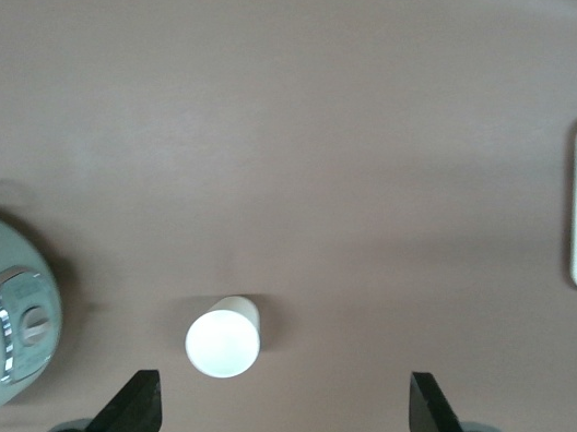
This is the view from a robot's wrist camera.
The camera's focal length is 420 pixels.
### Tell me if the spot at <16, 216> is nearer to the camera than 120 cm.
Yes

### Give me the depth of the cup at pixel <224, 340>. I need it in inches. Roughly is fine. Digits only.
18

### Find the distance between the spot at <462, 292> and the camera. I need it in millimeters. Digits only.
516

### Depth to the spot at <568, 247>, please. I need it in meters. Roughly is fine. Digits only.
0.50

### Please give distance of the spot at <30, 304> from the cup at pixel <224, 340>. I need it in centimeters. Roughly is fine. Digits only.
21

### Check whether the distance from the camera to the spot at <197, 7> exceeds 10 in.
Yes

